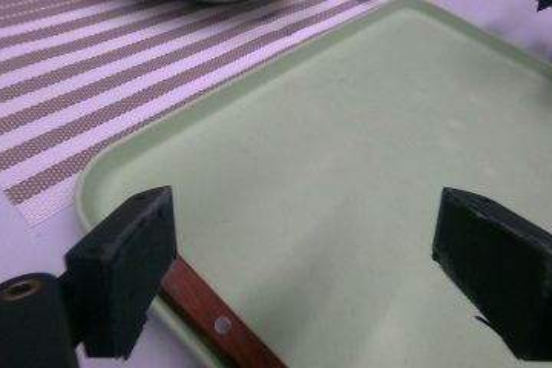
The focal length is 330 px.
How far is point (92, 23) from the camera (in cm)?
23.9
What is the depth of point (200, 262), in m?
0.148
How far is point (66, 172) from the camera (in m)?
0.165
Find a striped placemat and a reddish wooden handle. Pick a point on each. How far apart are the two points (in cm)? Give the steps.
Striped placemat: pixel (74, 69), depth ≈ 20.8 cm
Reddish wooden handle: pixel (189, 295), depth ≈ 13.4 cm
Offset in the image plane ≈ 14.9 cm
Depth offset = 20.8 − 13.4 = 7.4 cm
Total distance = √(offset in the image plane² + depth offset²) = √(14.9² + 7.4²) = 16.6 cm
